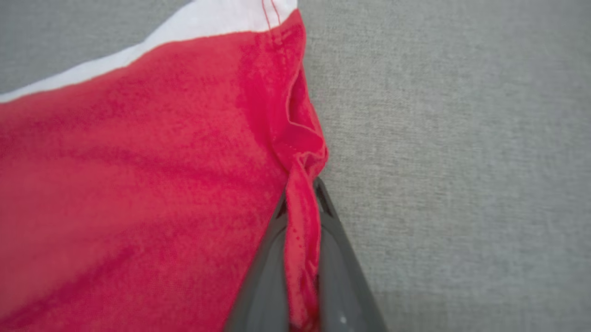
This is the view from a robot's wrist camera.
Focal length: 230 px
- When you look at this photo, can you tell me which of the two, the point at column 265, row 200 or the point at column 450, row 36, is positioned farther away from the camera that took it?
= point at column 450, row 36
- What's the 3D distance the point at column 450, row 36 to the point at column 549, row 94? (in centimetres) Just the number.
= 6.7
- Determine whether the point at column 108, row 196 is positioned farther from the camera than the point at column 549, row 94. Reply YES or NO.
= NO
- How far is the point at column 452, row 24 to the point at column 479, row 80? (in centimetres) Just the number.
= 4.4
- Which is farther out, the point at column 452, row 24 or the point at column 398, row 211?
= point at column 452, row 24
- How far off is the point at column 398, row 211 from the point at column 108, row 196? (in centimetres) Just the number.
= 13.3
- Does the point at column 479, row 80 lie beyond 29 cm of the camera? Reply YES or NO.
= NO
